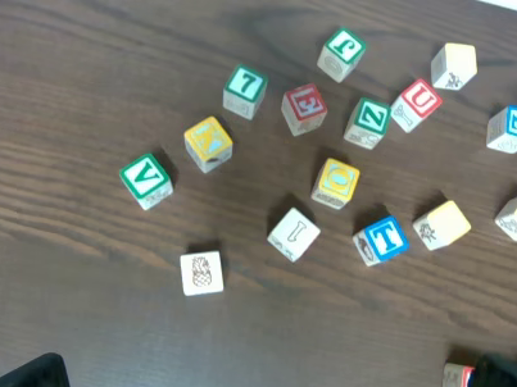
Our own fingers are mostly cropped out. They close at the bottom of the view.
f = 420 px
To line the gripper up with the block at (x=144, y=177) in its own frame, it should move 10 cm left and 4 cm down.
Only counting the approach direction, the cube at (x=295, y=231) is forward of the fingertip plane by 23 cm.
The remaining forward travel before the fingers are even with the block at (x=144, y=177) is 25 cm.
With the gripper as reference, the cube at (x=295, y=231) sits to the right.
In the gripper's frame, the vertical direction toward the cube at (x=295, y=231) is down.
